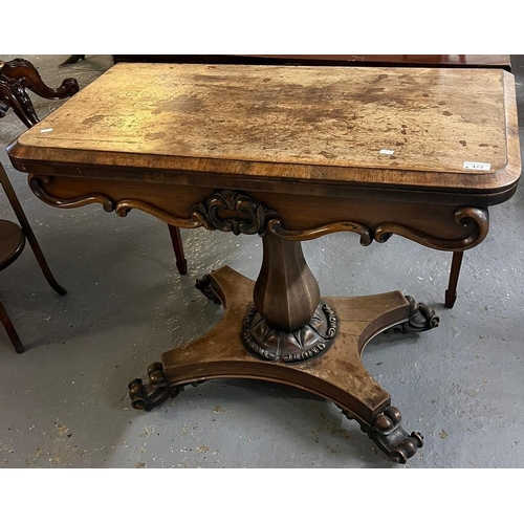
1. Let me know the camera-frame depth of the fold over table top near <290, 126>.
140.0 centimeters or so.
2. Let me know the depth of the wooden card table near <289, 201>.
134.7 centimeters or so.
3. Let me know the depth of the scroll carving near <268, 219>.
137.4 centimeters or so.
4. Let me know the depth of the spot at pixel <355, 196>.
129.1 centimeters or so.
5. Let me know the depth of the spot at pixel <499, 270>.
205.9 centimeters or so.
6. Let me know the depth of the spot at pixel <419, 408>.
171.7 centimeters or so.
